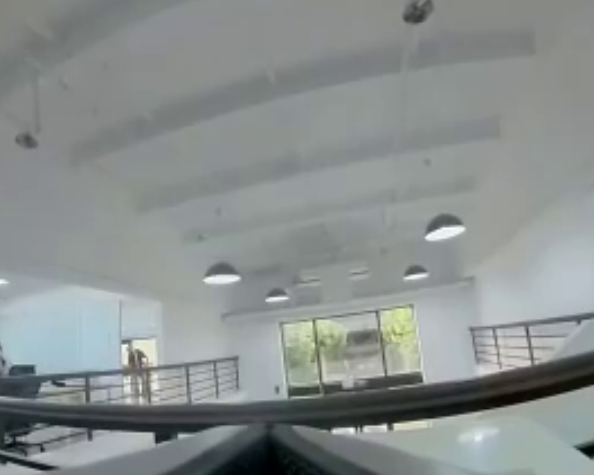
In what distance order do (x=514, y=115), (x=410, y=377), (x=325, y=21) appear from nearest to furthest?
(x=325, y=21), (x=514, y=115), (x=410, y=377)

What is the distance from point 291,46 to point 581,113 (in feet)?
9.157

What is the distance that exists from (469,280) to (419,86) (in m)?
4.122

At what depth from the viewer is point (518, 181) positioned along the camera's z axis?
4.130 metres

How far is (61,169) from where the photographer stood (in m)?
3.924

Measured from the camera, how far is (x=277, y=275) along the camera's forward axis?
22.272 ft

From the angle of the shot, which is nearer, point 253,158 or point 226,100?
point 226,100

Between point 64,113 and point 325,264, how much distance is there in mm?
4977

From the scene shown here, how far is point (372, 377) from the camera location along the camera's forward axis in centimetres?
601.1

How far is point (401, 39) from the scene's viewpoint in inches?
115.70

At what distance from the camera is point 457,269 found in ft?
20.251

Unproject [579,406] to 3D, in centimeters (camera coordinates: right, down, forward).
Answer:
(183.8, 104.6, 168.0)

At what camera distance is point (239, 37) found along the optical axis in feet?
8.954

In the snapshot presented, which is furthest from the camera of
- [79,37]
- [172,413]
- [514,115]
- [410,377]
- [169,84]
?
[410,377]

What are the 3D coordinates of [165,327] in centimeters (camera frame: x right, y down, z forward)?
(-230.9, 156.9, 554.6)

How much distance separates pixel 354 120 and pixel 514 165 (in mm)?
2270

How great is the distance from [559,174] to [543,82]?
1.002 meters

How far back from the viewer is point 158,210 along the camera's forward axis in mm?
5008

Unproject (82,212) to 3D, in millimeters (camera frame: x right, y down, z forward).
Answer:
(-3159, -405, 4468)

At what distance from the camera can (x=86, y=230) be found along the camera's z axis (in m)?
4.533

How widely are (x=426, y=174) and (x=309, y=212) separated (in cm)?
197.4

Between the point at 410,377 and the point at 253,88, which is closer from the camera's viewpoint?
the point at 253,88

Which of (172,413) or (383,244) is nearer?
(172,413)
